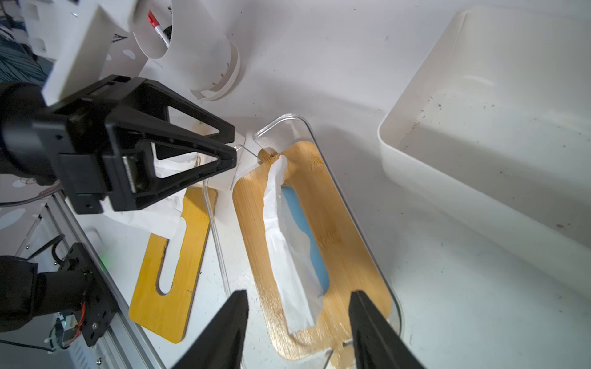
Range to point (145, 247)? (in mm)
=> 366 mm, roughly.
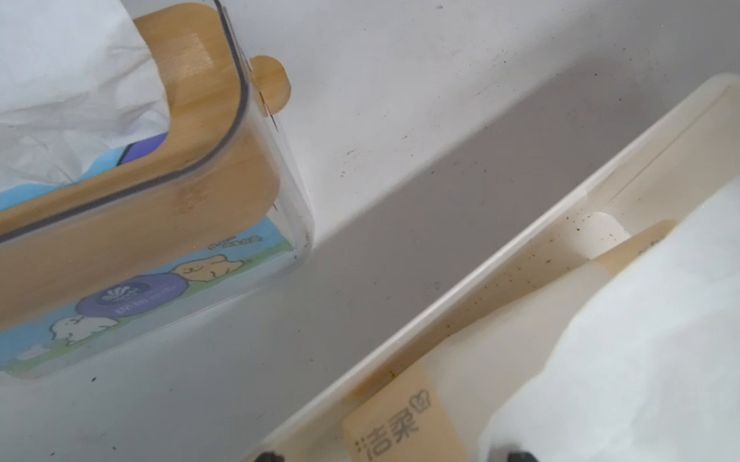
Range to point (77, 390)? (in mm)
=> 199 mm, roughly.
